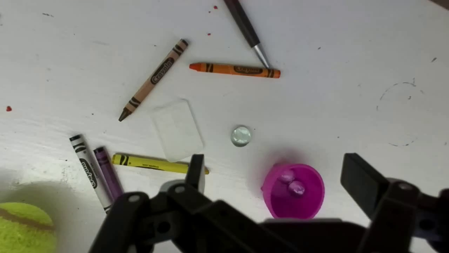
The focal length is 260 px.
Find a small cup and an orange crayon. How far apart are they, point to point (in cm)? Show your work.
Small cup: pixel (293, 204), depth ≈ 27.0 cm
Orange crayon: pixel (224, 68), depth ≈ 24.5 cm
Offset across the image ≈ 15.4 cm
Depth offset = 27.0 − 24.5 = 2.5 cm
Total distance = √(offset across the image² + depth offset²) = √(15.4² + 2.5²) = 15.6 cm
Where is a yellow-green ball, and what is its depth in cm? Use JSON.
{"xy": [26, 234], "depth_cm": 18.1}
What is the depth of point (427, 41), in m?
0.300
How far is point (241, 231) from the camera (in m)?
0.082
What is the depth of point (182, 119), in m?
0.247
